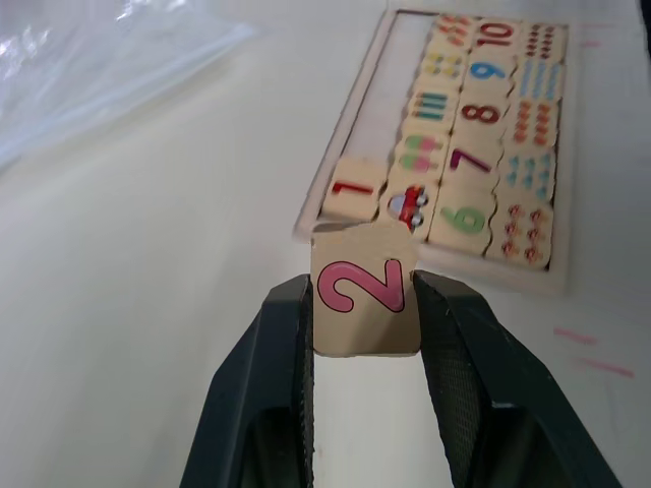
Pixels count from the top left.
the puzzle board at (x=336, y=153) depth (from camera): 22.8 centimetres
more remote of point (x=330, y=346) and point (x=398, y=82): point (x=398, y=82)
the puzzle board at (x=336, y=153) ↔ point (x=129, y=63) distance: 16.7 centimetres
